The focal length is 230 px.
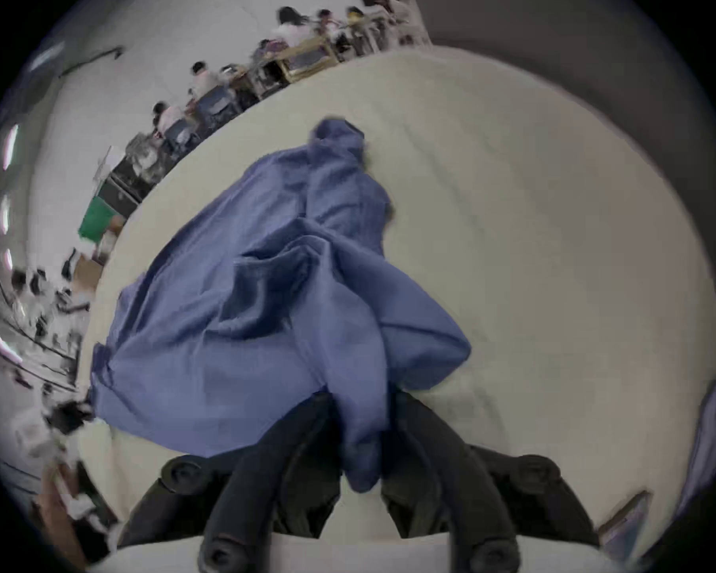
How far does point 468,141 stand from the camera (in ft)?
0.623

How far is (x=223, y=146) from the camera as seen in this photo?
50.1cm

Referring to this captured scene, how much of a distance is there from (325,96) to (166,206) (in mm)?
554

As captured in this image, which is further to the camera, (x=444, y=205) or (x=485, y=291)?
(x=444, y=205)

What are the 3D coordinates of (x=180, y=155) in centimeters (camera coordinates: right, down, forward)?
(-286.0, -214.4, 250.0)

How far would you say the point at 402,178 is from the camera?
0.630ft

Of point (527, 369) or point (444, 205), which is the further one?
point (444, 205)

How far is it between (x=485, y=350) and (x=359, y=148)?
8.66 inches

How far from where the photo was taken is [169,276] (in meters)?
0.196

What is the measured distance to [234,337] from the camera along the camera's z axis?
0.452ft

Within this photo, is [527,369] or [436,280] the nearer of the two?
[527,369]

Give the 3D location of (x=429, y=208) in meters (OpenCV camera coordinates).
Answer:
(0.057, -0.063, 0.169)

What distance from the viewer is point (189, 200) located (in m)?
0.397

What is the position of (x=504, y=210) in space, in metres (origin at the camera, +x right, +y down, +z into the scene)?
(0.114, -0.060, 0.146)

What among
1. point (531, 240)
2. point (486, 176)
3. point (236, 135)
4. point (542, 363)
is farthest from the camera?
point (236, 135)

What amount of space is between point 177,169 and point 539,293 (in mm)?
1305

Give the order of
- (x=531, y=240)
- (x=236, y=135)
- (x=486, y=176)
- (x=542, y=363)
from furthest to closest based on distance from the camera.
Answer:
(x=236, y=135), (x=486, y=176), (x=531, y=240), (x=542, y=363)

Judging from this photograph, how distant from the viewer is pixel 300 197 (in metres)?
0.216

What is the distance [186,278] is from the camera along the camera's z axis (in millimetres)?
184

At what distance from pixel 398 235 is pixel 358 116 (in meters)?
0.245

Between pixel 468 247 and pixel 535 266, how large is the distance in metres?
0.051

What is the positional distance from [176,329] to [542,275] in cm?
29.2

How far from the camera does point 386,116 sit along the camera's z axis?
0.830ft
